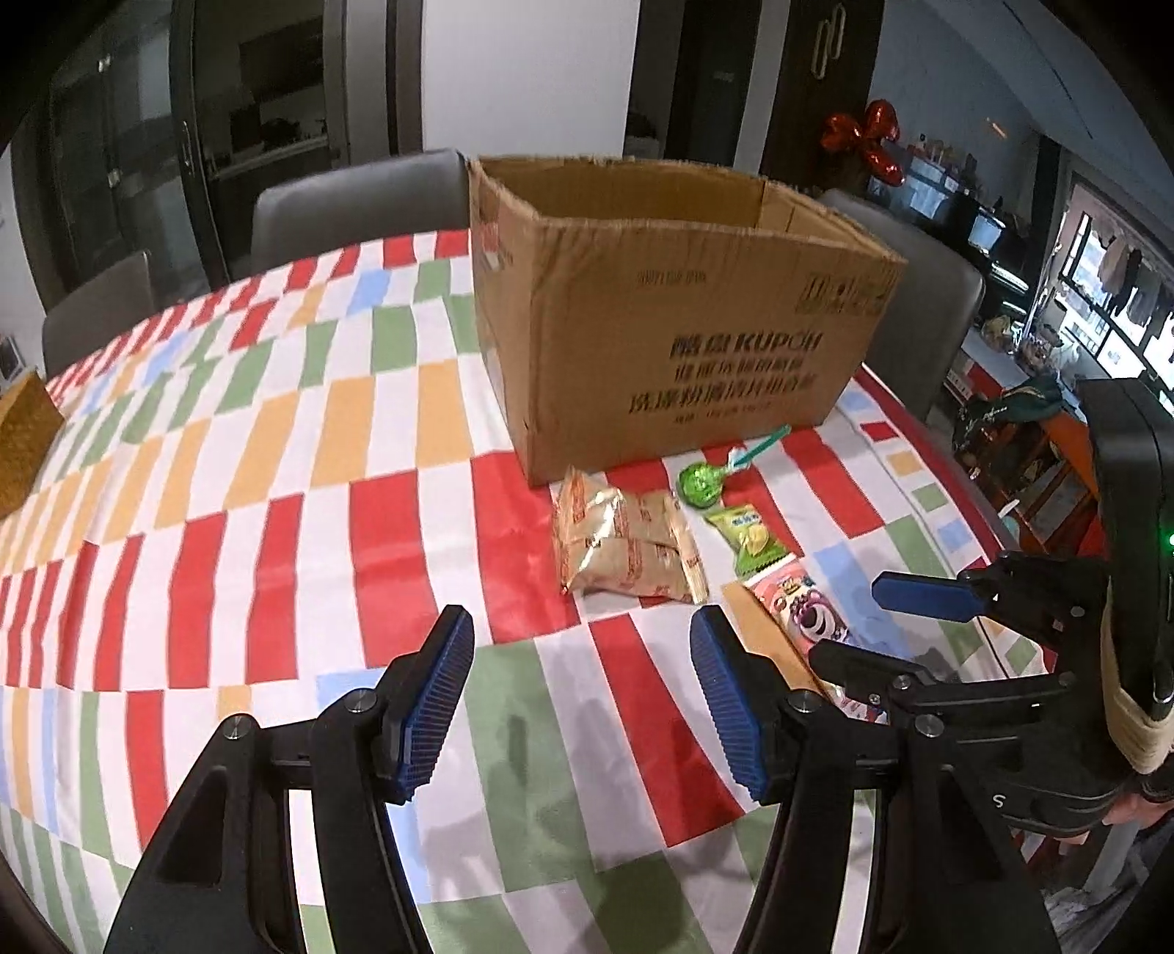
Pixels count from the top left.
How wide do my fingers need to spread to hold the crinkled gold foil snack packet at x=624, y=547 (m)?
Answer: 0.047 m
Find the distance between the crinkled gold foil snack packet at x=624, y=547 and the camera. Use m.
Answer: 0.196 m
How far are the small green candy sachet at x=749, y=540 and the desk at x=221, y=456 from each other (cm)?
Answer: 36.0 cm
